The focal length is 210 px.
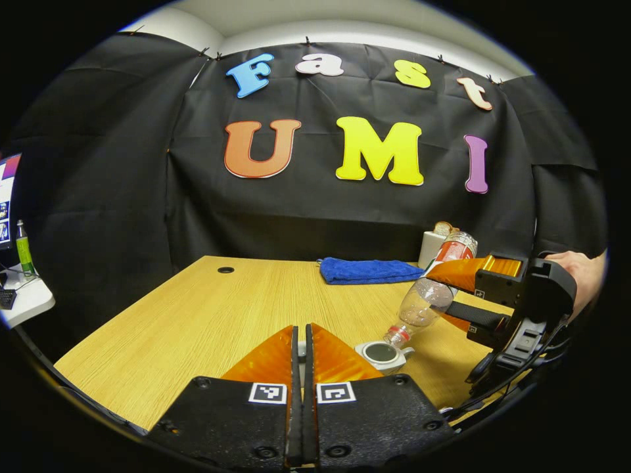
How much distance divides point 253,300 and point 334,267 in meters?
0.287

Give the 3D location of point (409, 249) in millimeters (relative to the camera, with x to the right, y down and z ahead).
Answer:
(381, 56, 785)

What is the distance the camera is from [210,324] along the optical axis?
0.310 metres

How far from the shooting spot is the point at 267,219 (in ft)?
2.489

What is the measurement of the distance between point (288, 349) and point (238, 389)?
50 millimetres

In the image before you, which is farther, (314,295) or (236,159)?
(236,159)

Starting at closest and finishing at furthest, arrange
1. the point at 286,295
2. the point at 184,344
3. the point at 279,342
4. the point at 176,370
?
the point at 279,342 < the point at 176,370 < the point at 184,344 < the point at 286,295

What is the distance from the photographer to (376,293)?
0.518 metres

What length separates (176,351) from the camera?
0.706 ft

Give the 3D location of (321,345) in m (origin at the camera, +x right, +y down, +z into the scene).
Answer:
(0.005, 0.075, 0.111)

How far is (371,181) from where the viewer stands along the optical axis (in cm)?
75.0

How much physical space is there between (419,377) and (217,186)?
87.4 cm

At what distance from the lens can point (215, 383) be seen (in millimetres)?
58

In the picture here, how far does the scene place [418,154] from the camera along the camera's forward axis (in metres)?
0.719

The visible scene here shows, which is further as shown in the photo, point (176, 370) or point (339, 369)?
point (176, 370)

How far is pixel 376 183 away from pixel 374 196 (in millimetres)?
56

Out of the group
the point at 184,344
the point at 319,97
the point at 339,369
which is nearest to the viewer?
the point at 339,369

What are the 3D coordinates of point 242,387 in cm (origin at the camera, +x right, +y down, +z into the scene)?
(-2.8, 6.9, 5.9)

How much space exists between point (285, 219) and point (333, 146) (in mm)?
368

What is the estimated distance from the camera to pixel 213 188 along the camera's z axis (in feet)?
2.410

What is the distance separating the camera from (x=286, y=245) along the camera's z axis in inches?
30.75

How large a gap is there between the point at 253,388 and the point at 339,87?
1031mm

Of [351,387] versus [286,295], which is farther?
[286,295]
